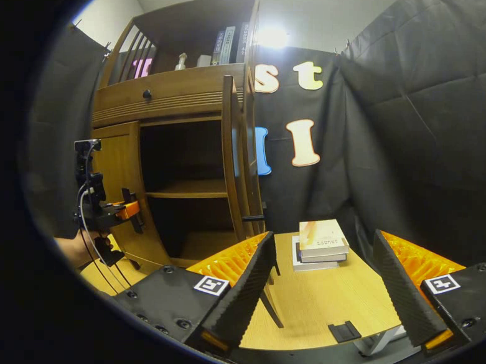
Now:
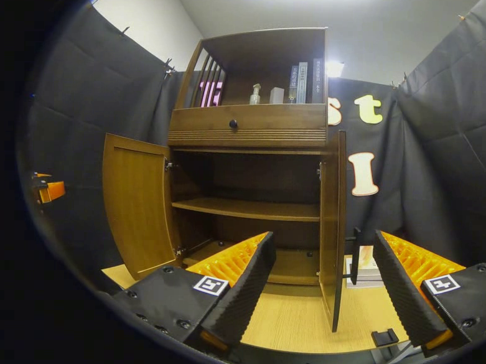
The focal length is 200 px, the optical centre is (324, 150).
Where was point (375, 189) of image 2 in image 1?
[316, 158]
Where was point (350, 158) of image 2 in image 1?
[288, 126]
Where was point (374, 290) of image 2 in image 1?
[321, 273]
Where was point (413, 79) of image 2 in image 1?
[356, 45]
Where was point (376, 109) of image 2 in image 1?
[316, 75]
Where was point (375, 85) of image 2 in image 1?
[317, 52]
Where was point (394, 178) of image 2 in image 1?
[337, 146]
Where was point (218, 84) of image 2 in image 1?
[149, 61]
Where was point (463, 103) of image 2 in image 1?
[407, 64]
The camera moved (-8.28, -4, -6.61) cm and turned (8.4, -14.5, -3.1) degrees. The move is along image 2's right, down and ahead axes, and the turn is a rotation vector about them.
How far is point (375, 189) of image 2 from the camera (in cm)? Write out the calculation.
Match in image 1: (316, 158)
Lens distortion: too large to triangulate
Depth: about 127.6 cm
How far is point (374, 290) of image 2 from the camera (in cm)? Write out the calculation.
Match in image 1: (321, 273)
Lens distortion: too large to triangulate
Depth: about 57.1 cm
